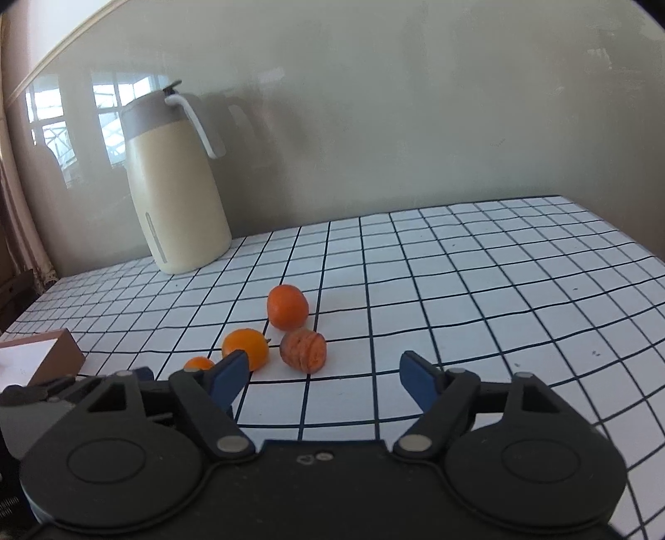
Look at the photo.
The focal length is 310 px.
Measured in real life, the narrower of the brown fruit at (303,347) and the cream thermos jug is the brown fruit.
Horizontal move in the image needed to bring the cream thermos jug to the orange fruit at (287,304): right.
With respect to the cream thermos jug, the brown fruit at (303,347) is positioned to the right in the frame.
In terms of distance from the viewer, the cream thermos jug is, compared with the brown fruit at (303,347), farther.
the on-screen vertical direction for getting the brown fruit at (303,347) to the cream thermos jug is up
